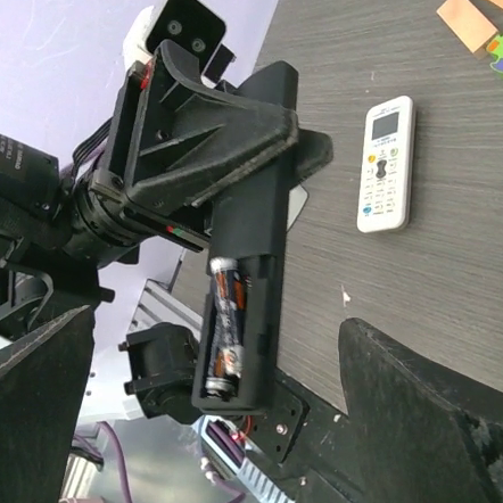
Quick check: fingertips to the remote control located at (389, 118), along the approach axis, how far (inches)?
13.0 inches
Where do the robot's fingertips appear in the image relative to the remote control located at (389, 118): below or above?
Below
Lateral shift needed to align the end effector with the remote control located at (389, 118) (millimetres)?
Right by 161 millimetres
